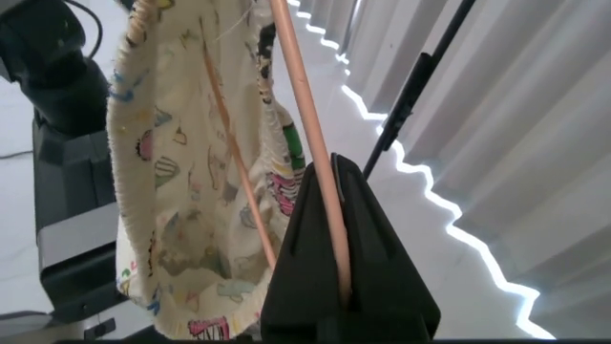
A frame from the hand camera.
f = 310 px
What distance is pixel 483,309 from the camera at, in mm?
1098
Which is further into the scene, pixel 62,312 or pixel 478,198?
pixel 478,198
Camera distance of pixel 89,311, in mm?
310
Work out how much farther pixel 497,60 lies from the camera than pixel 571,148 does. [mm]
138
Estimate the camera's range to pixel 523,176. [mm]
1008
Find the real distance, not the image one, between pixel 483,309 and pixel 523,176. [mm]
493
